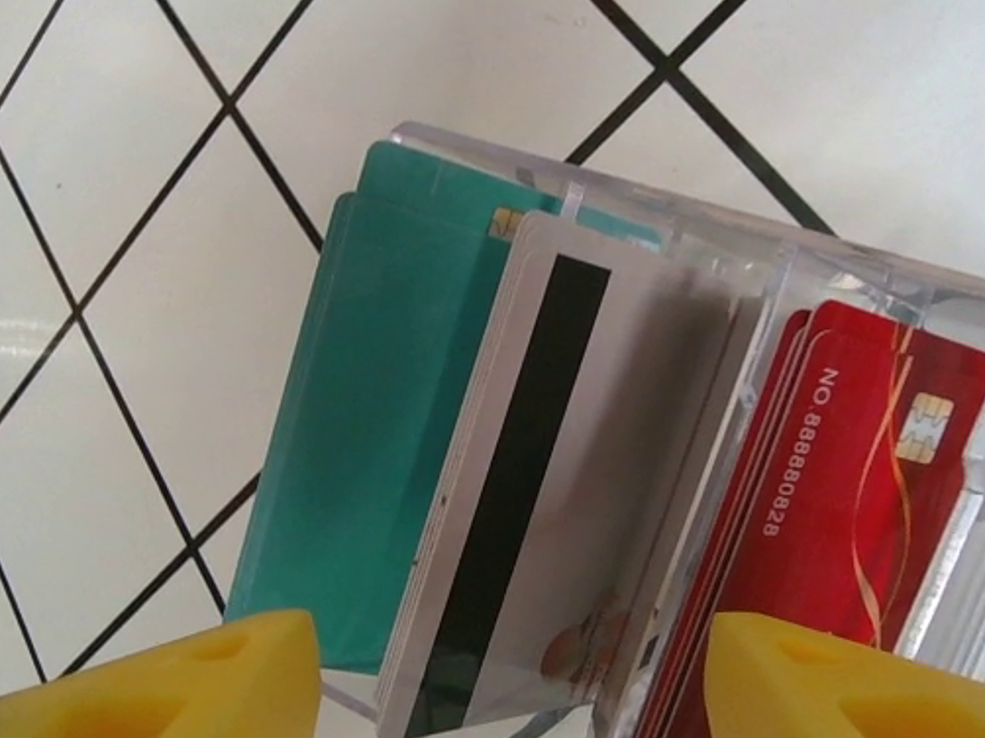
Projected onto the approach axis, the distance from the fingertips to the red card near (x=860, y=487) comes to 1.1 inches.
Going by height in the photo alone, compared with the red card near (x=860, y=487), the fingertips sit lower.
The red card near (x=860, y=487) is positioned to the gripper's right.
